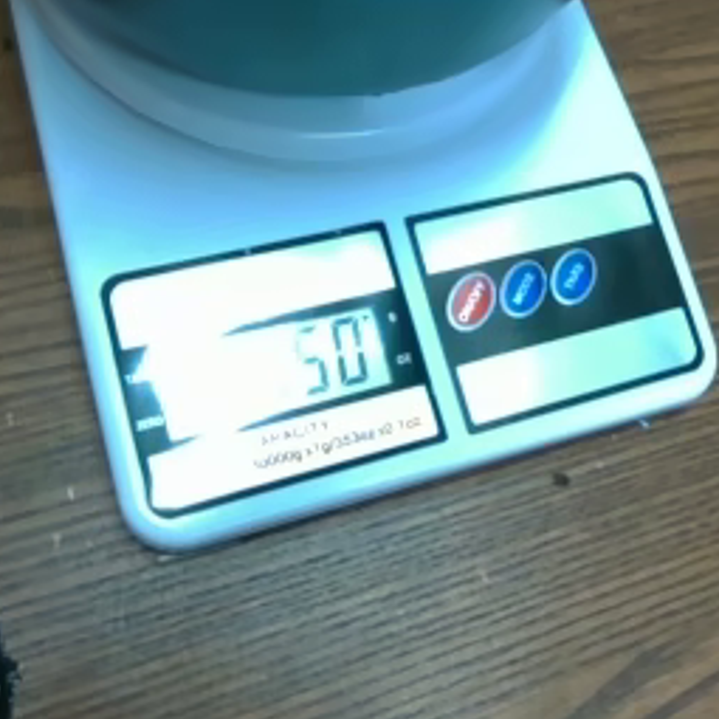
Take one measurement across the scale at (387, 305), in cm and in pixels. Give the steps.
Actual size ~ 15.1 cm
Edge pixels: (62, 251), (630, 116)
Size in pixels = sqrt((630 - 62)**2 + (251 - 116)**2) = 584 px
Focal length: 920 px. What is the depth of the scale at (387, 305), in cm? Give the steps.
Depth = focal length * actual size / size in pixels = 920 * 15.1 / 584 = 23.8 cm
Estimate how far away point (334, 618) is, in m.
0.212
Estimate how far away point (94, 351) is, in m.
0.203
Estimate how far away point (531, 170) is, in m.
0.242
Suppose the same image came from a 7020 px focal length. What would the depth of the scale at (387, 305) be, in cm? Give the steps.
Depth = focal length * actual size / size in pixels = 7020 * 15.1 / 584 = 181.5 cm
